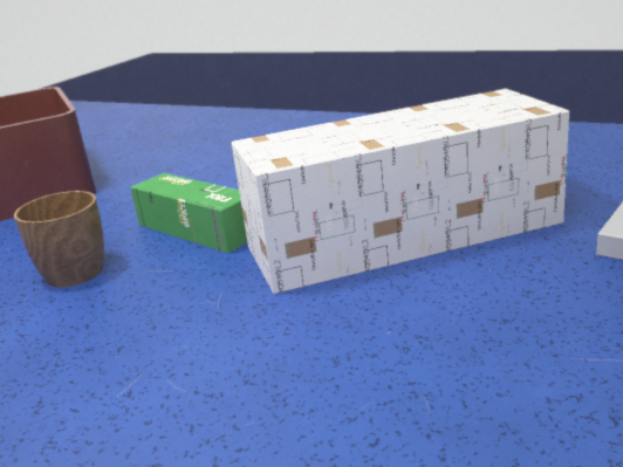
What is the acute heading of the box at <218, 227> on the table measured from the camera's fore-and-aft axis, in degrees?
~47 deg
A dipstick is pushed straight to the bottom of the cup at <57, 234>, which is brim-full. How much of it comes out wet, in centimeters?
~5 cm
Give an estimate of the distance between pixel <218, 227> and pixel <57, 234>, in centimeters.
~11 cm
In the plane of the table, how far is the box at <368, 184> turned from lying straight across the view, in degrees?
~17 deg
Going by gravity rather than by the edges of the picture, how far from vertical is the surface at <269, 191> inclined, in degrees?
~0 deg
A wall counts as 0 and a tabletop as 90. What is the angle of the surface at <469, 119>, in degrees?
~90 deg
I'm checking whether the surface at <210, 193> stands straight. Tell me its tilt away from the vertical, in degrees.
~90 deg
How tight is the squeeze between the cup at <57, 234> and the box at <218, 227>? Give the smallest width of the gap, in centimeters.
~5 cm
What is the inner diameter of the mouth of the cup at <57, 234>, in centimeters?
~5 cm
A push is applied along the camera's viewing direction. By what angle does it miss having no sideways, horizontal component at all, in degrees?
~65 deg
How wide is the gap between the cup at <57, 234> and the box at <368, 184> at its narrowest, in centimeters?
~10 cm
